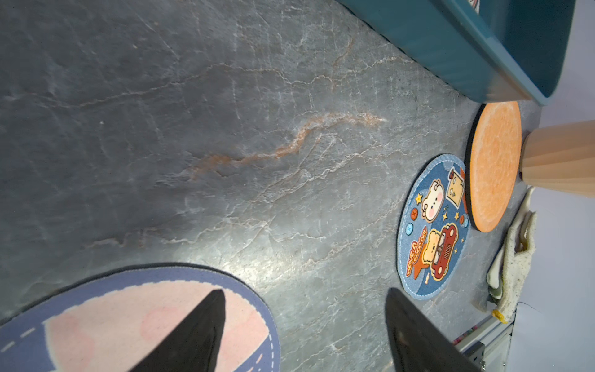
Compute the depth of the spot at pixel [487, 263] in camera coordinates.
I'd estimate 387 mm.
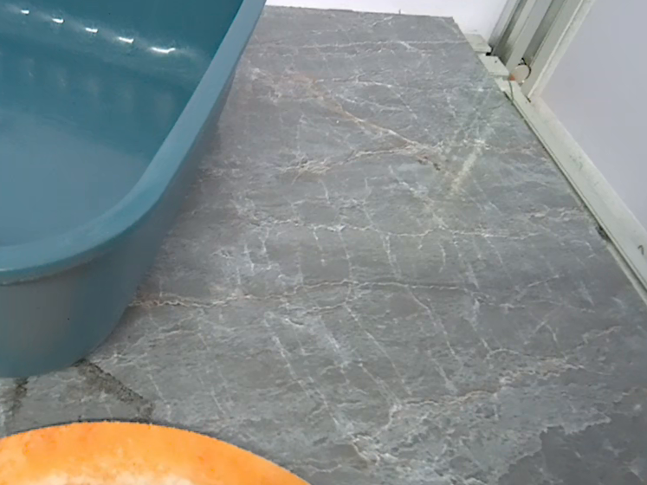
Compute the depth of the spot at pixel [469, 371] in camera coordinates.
I'd estimate 238 mm.
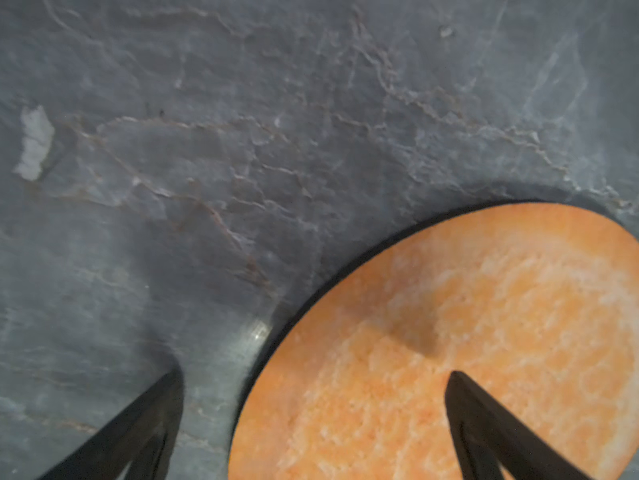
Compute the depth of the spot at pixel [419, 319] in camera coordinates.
I'd estimate 101 mm.
